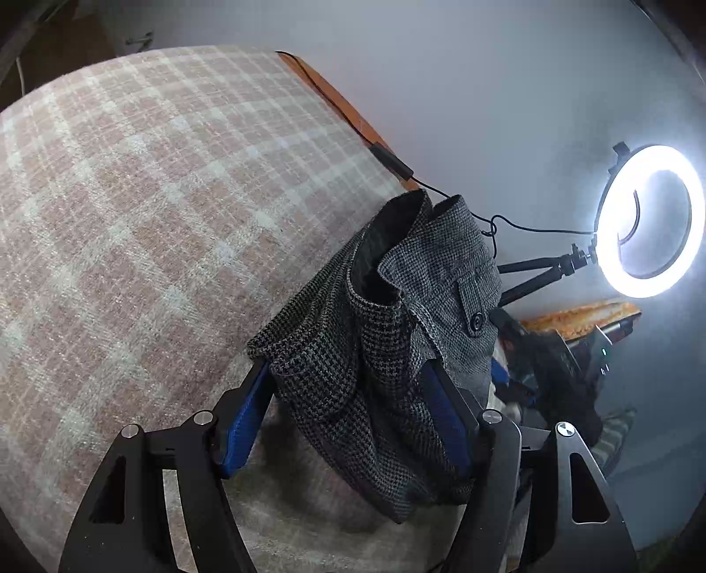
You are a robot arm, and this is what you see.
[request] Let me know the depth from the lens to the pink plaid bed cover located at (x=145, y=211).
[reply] 10.9cm.
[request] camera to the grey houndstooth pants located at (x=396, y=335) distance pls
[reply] 12.1cm.
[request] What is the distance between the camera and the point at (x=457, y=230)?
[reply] 21.3cm.
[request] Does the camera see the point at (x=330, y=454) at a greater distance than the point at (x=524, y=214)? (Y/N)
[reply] N.
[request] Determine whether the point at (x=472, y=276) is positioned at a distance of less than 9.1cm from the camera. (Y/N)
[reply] N.
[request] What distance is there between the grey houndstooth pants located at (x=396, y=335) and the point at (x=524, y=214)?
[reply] 34.2cm.
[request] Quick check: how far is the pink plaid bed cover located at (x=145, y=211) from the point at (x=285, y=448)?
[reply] 14.8cm.
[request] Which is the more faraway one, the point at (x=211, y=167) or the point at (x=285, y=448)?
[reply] The point at (x=211, y=167).
